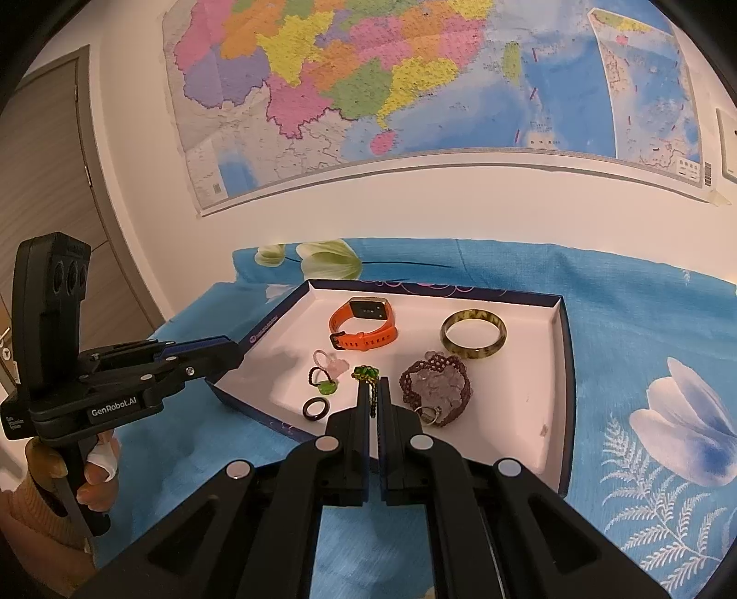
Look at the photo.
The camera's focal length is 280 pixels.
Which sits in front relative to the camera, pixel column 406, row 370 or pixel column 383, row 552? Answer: pixel column 383, row 552
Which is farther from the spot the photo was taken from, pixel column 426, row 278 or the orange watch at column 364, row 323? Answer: pixel column 426, row 278
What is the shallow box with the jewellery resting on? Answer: It is resting on a blue cloth with a floral pattern.
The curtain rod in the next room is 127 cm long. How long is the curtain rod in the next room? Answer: 127 cm
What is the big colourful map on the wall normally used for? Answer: It is normally used for looking up places and seeing where regions are.
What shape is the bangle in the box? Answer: The bangle is a round ring.
